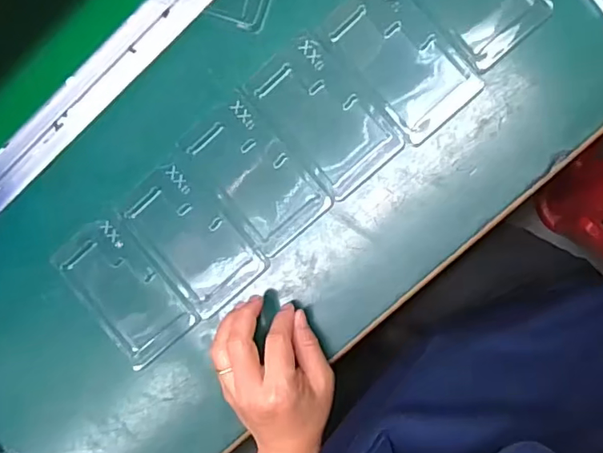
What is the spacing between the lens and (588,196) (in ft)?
3.154

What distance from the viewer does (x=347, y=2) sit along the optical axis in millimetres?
447

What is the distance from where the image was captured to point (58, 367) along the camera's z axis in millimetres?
631

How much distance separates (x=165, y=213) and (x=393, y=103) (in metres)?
0.215

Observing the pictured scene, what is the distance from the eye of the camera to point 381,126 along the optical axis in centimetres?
44.8

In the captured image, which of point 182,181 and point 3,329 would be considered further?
point 3,329

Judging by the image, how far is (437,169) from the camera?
0.440 metres

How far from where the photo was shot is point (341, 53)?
1.471ft

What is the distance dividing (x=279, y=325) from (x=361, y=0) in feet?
0.887

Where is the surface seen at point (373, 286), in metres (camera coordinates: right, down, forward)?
(0.061, 0.051, 0.449)

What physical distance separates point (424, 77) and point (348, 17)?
0.259ft

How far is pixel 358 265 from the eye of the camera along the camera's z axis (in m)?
0.451

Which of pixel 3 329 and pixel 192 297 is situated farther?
pixel 3 329

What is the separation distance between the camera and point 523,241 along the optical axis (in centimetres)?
55.4

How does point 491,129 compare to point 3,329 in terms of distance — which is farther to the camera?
point 3,329

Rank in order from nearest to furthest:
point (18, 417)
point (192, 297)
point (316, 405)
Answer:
point (316, 405)
point (192, 297)
point (18, 417)

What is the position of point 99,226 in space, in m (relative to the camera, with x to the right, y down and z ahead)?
(-0.175, 0.000, 0.478)

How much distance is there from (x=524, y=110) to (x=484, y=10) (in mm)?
86

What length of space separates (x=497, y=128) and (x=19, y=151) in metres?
0.423

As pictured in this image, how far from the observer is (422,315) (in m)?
0.532

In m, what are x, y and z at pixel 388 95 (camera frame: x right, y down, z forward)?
(0.072, -0.107, 0.445)

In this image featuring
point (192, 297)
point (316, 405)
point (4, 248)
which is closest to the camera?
point (316, 405)

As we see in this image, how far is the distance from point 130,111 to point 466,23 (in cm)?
29.5
